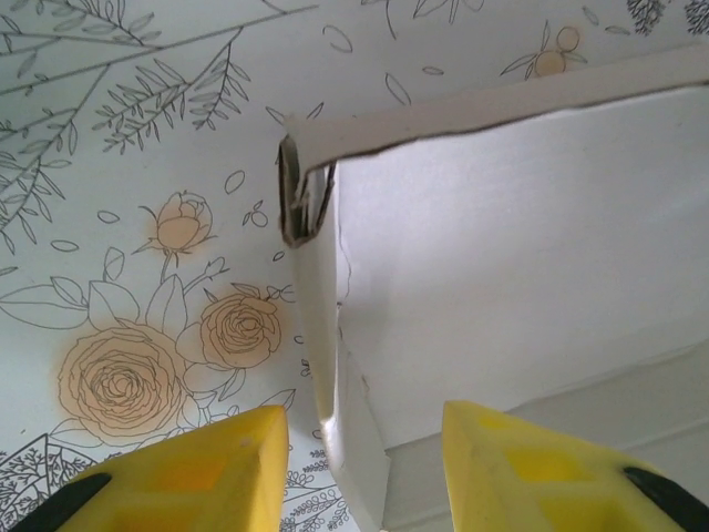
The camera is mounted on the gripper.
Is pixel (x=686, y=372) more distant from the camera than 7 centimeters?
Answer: Yep
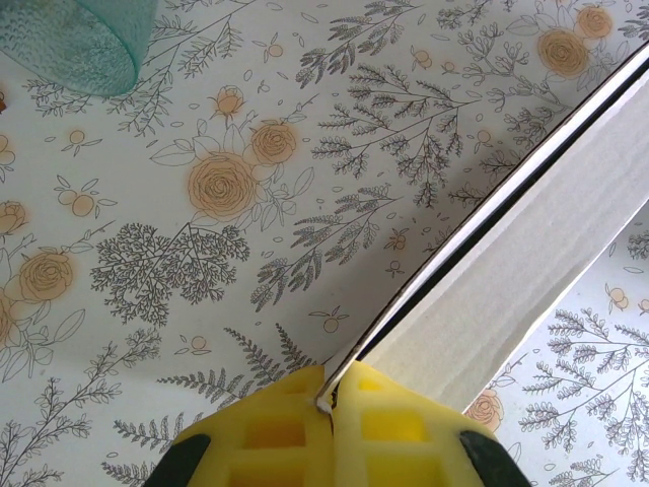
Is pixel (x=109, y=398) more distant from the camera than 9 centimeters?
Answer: Yep
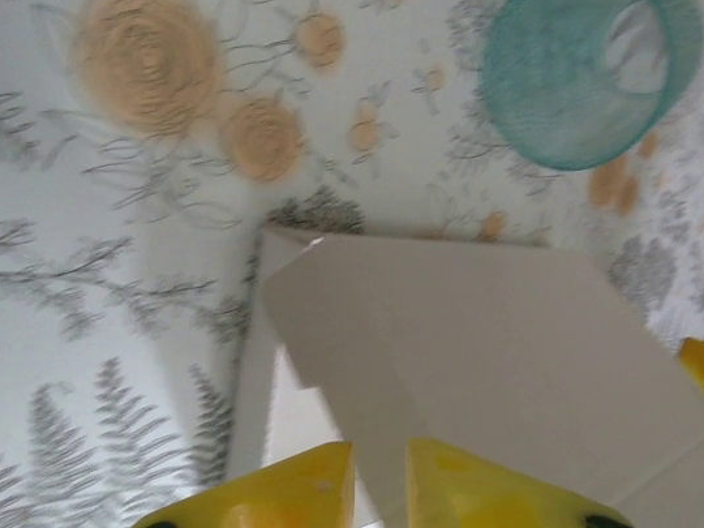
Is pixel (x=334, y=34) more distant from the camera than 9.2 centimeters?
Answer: Yep
